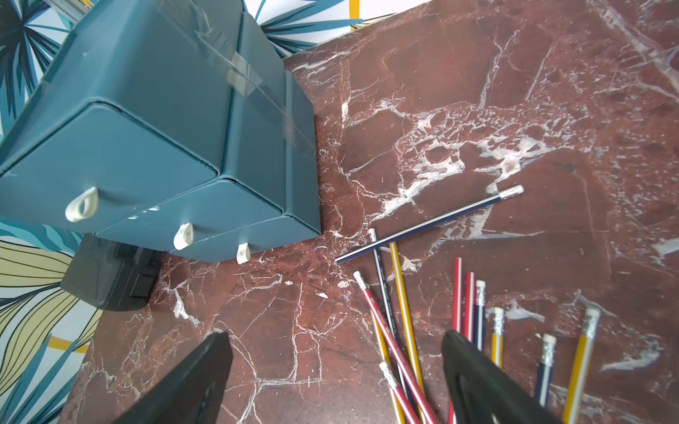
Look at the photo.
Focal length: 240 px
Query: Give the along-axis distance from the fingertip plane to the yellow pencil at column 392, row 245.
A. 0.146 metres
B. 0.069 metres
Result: A
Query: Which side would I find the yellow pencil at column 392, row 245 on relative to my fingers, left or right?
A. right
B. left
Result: A
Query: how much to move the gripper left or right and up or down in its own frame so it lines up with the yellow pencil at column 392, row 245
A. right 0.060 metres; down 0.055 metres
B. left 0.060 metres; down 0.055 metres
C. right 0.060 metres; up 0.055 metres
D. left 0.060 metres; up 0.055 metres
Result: A
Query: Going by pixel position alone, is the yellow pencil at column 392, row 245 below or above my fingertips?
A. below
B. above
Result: B
